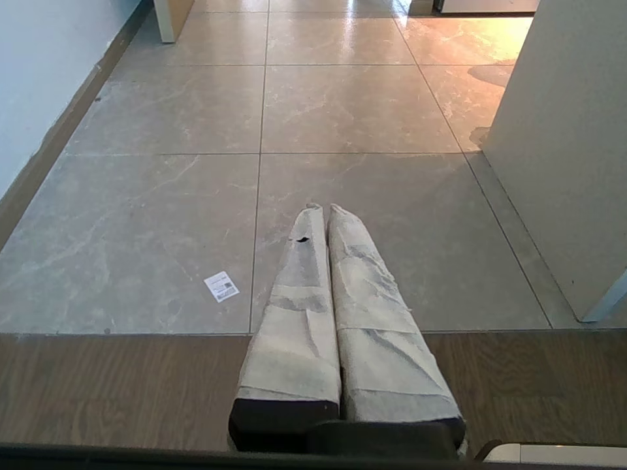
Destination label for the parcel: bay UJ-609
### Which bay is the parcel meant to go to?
The parcel is meant to go to bay UJ-609.

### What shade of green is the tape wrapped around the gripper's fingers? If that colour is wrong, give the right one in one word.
White

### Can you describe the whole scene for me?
The view looks down at an indoor floor where dark wood meets large grey tiles, with a pale wall on the left and a light-coloured panel on the right. A gripper with two wrapped fingers reaches in from the bottom, and a small printed white label lies on the tiles. Warm light shines on the floor in the upper right.

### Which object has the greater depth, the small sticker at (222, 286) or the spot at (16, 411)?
The small sticker at (222, 286).

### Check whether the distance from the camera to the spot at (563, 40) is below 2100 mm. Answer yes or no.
Yes.

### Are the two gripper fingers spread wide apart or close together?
The two gripper fingers are close together, nearly shut.

